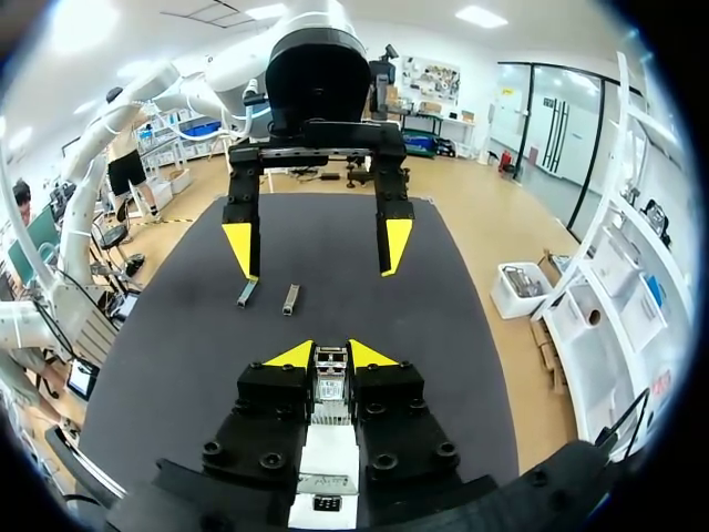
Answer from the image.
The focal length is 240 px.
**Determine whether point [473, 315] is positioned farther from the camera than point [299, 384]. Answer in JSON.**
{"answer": true}

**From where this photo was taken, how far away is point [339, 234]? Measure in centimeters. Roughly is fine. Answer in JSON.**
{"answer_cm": 51}

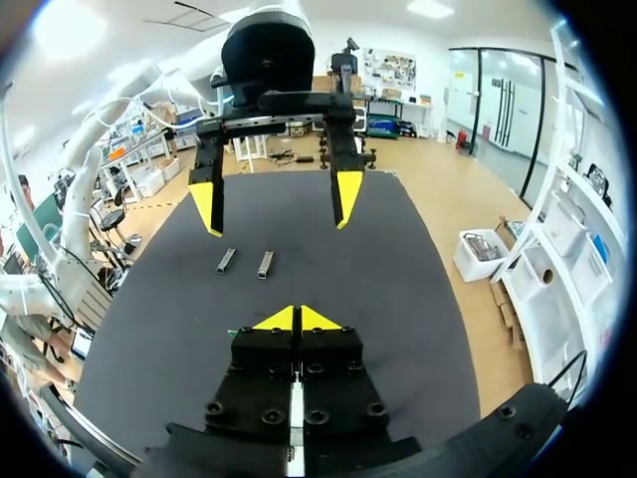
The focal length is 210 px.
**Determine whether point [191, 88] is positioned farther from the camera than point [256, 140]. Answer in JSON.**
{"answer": false}

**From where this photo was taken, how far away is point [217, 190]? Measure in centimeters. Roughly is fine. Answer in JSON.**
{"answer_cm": 14}

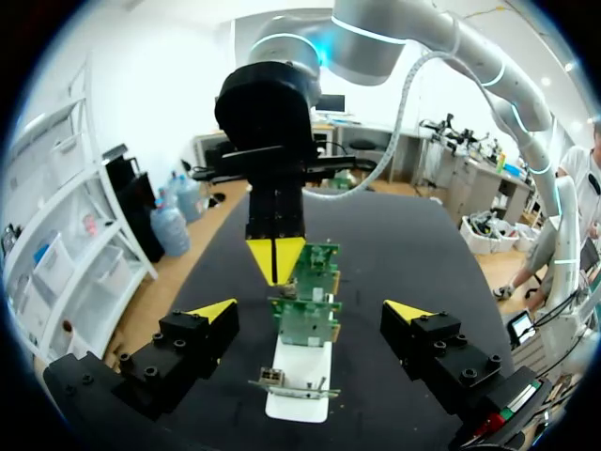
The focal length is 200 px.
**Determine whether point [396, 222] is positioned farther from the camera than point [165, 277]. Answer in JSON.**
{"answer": false}

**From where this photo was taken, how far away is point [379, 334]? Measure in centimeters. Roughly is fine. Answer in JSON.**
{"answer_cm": 27}

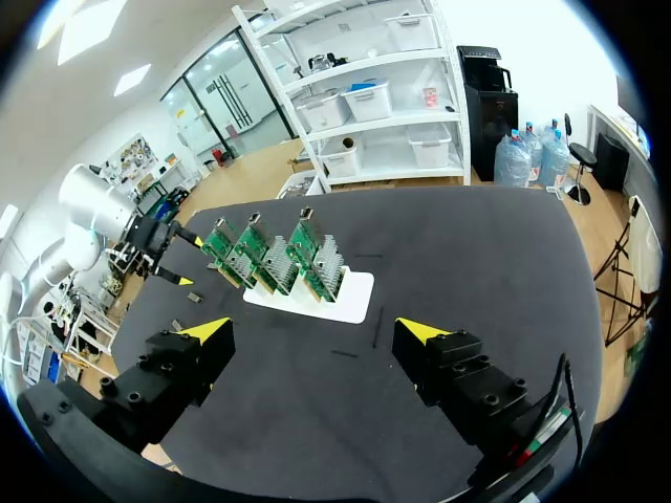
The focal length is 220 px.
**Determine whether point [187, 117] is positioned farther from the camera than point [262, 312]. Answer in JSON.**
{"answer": true}

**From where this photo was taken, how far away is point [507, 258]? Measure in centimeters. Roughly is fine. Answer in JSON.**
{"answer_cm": 24}

